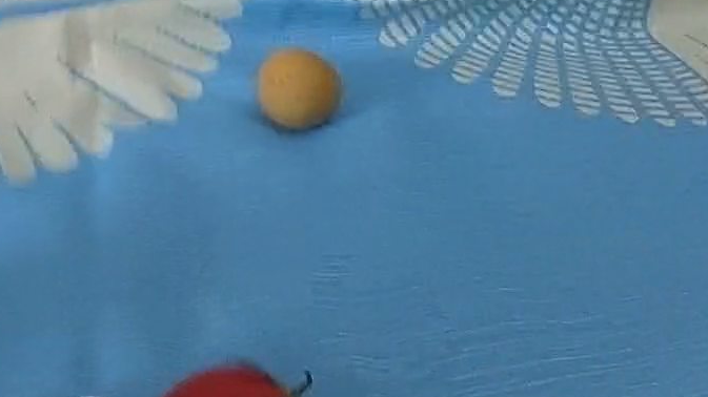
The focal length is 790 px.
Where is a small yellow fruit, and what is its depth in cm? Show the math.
Location: (298, 82)
Edges: (258, 89), (341, 89)
Span in the image = 341 - 258 = 83 px
Real span ≈ 2.7 cm
Distance from the camera = focal length · real span / span in the image = 790 · 2.7 / 83 = 25.7 cm
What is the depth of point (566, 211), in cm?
21.7
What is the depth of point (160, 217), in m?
0.219
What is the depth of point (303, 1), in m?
0.302
